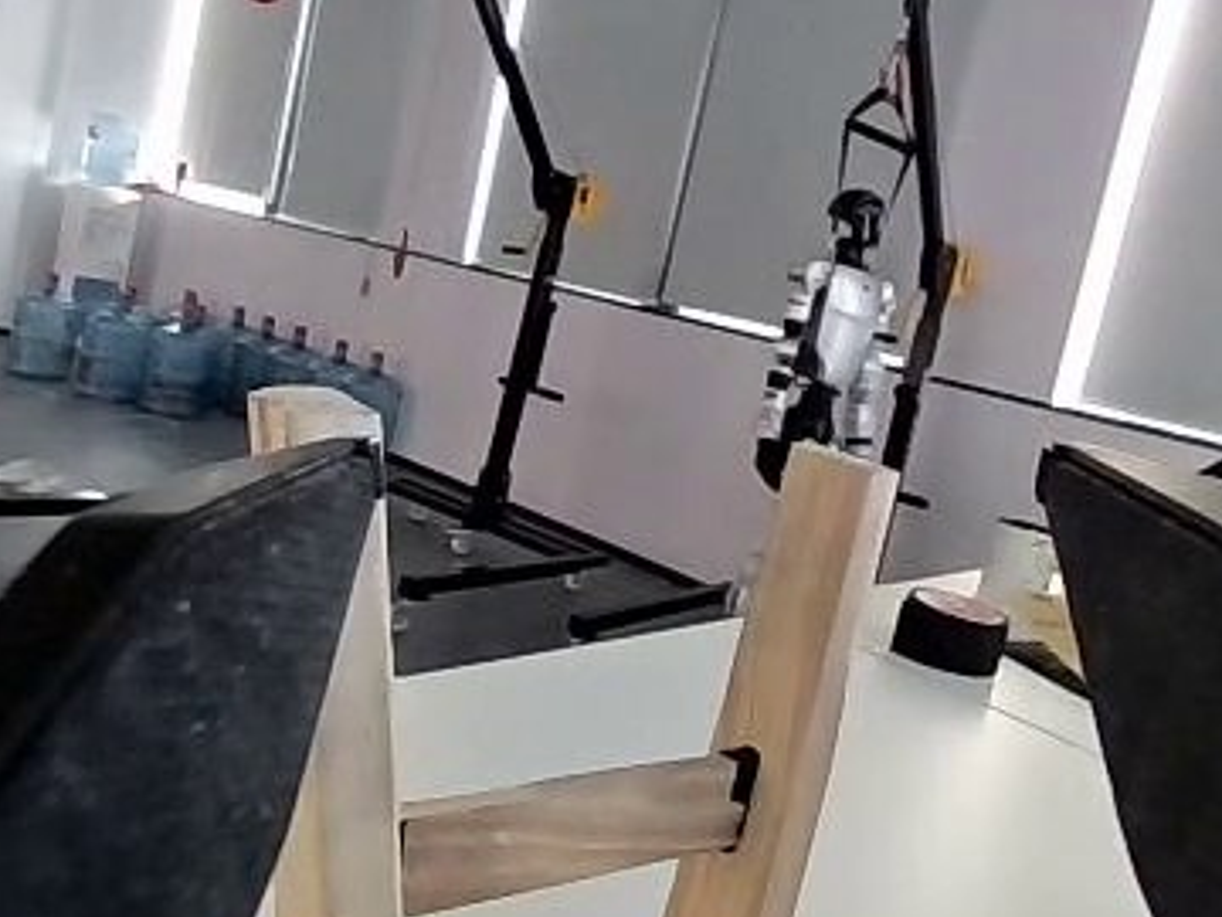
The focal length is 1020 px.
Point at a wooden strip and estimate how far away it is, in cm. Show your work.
Position in the image: (565, 830)
Endpoints: (558, 780), (577, 876)
Size in pixels = √((577 - 558)² + (876 - 780)²) = 98 px
Actual size ≈ 2.2 cm
Depth = focal length · actual size / size in pixels = 1020 · 2.2 / 98 = 22.9 cm
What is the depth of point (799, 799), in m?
0.25
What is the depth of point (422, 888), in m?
0.20
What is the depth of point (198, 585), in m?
0.07
